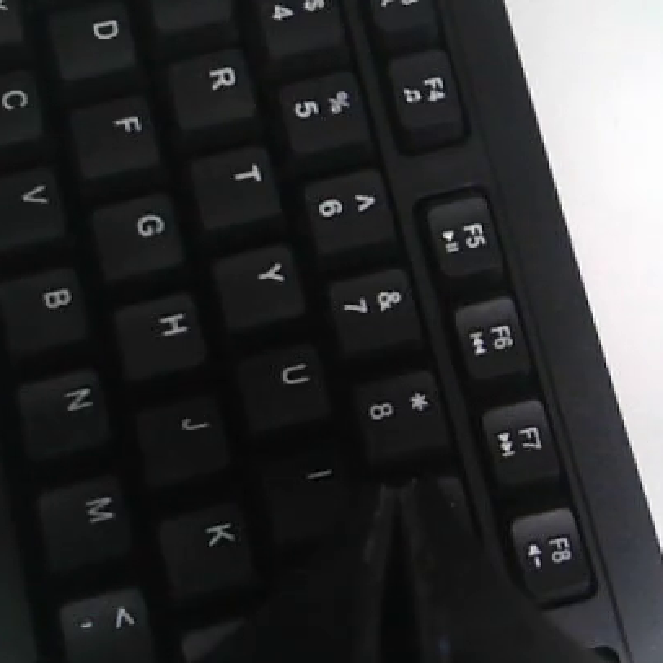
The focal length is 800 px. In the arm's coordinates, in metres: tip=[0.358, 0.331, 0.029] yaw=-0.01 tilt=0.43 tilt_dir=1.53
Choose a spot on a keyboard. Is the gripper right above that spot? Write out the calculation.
Keyboard: at (160, 277)
Going straight down, the gripper lands at: (389, 561)
Offset right in the image ≈ -0.041 m
Offset up in the image ≈ 0.049 m
Image right, in the arm's axes = (cos(yaw), sin(yaw)) = (cos(-0.01), sin(-0.01)) = (1.000, -0.010)
Image up, in the arm's axes = (-sin(yaw), cos(yaw)) = (0.010, 1.000)
Move = offset right × image right + offset up × image up = -0.041 × (1.000, -0.010) + 0.049 × (0.010, 1.000) = (-0.041, 0.049) m
Goal = tip + move = (0.358, 0.331) + (-0.041, 0.049) = (0.317, 0.380) m
Length of the move = √((-0.041)² + 0.049²) = 0.064 m
Lined up (within 0.02 m)? 0.064 ≥ 0.02, so no
